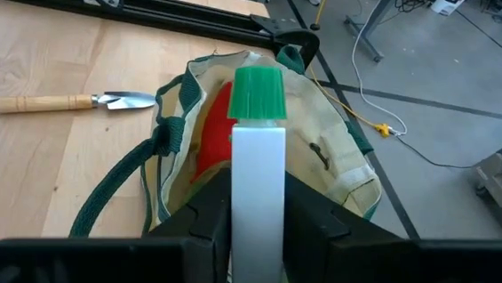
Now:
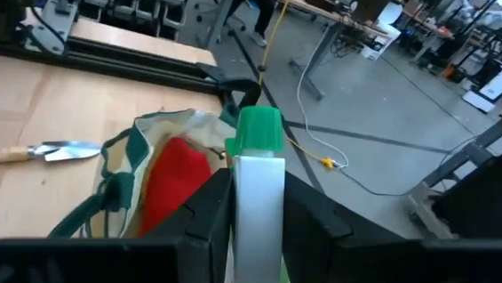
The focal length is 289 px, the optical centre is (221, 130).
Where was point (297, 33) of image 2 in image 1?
out of view
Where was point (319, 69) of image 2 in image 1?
[379, 28]
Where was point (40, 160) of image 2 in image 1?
[103, 108]
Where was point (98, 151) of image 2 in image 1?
[154, 101]
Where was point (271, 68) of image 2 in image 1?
[324, 28]
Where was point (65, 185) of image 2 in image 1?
[126, 133]
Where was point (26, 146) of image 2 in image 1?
[90, 95]
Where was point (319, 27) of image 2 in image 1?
out of view
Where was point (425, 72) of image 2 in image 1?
out of view
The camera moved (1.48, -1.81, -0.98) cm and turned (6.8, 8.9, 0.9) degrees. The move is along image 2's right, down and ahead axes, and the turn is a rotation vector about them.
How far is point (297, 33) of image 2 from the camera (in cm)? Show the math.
In image 1: out of view, so can't triangulate
Depth ≈ 442.0 cm
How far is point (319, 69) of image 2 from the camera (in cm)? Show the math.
In image 1: (379, 28)
Lens distortion: small
Corrected for the turn = (379, 28) rotated by (-6.8, -8.9, -0.9) degrees = (320, 69)
Disparity in x = 320 - 319 = 1 px, too small to triangulate
Depth ≈ 363.1 cm
